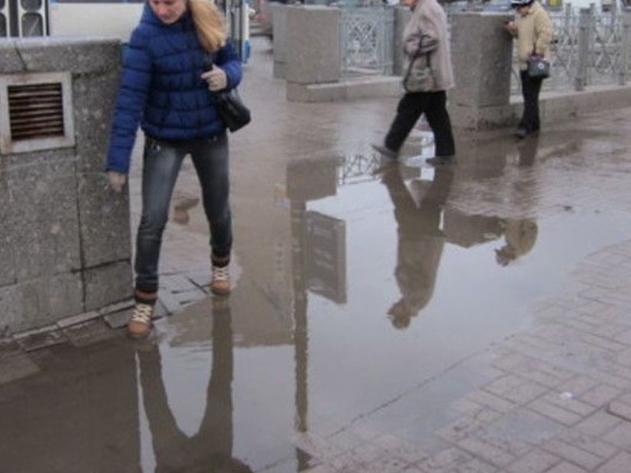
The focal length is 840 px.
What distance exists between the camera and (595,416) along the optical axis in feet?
11.8

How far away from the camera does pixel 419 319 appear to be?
15.1ft

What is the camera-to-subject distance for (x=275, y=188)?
7285 millimetres

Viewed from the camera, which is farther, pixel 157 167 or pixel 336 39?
pixel 336 39

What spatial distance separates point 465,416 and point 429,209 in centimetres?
338

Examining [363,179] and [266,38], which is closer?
[363,179]

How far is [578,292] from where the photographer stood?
4978mm

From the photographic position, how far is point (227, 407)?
3.70 metres

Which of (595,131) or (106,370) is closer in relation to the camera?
(106,370)

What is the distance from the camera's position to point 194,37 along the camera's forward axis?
4198 millimetres

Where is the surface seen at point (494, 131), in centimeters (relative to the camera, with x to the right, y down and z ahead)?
(216, -128, 1017)

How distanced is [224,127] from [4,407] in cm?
176

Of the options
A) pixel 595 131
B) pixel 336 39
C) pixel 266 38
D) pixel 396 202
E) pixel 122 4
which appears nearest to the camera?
pixel 396 202

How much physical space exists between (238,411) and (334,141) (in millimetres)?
6230

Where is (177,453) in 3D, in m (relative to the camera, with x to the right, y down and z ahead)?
(-0.54, 0.85, 3.33)

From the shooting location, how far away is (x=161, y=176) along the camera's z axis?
4378 mm

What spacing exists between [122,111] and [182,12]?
576mm

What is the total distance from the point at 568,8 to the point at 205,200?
9114mm

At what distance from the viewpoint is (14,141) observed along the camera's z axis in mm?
4037

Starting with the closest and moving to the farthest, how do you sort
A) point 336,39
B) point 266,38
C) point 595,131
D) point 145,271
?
point 145,271 → point 595,131 → point 336,39 → point 266,38

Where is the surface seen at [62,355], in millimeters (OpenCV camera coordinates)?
(-1231, 576, 4113)

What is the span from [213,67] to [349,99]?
8.82 meters

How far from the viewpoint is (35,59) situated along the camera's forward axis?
401 centimetres
